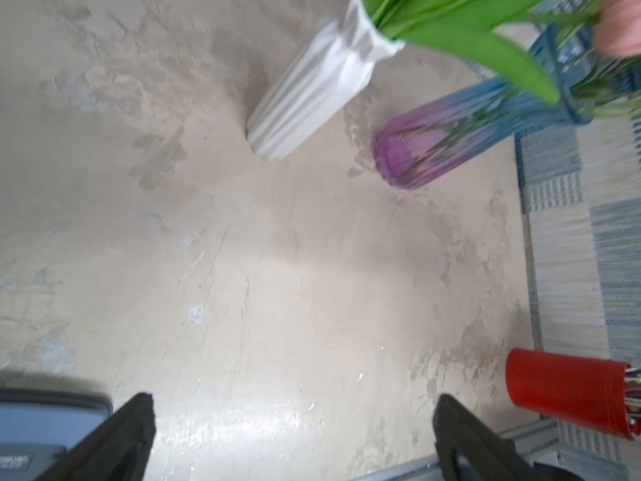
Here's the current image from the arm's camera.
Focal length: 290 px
### What's the grasp width for the red cup @ <565, 392>? Use cm. Reply in plain English.
That'd be about 10.7cm.

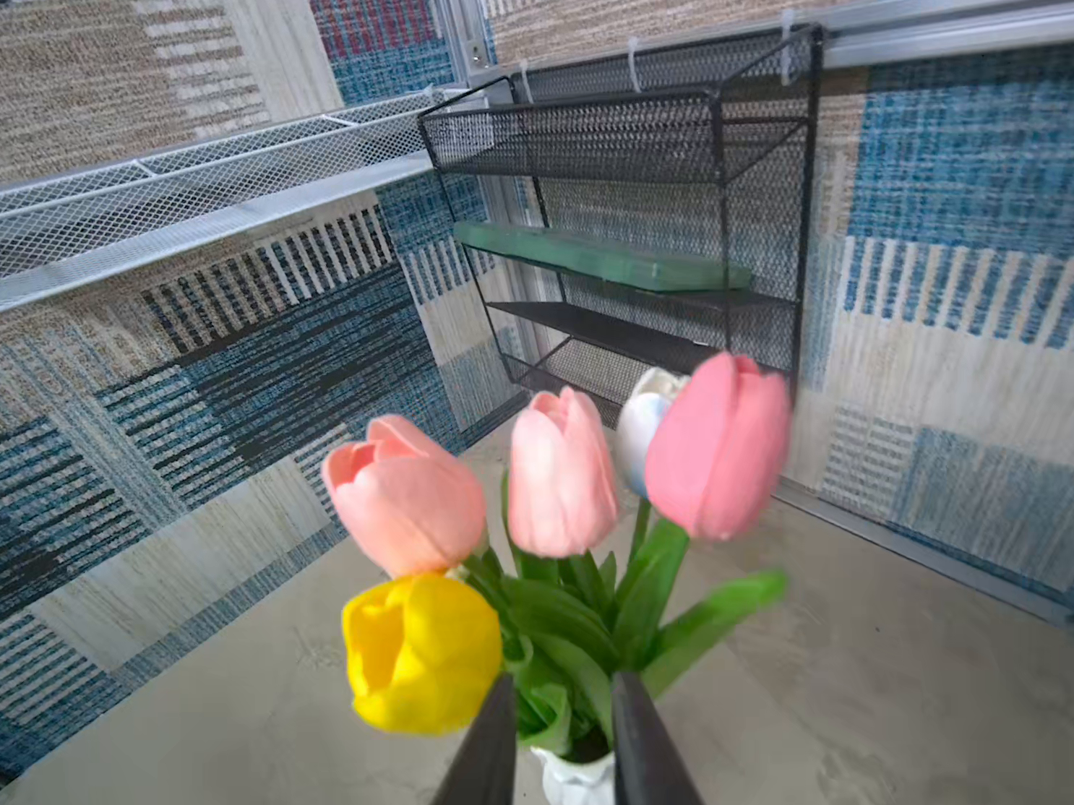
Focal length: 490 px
### What's the grasp width for the yellow tulip @ <420, 652>? Use cm. Reply in plain English.
That'd be about 3.5cm.

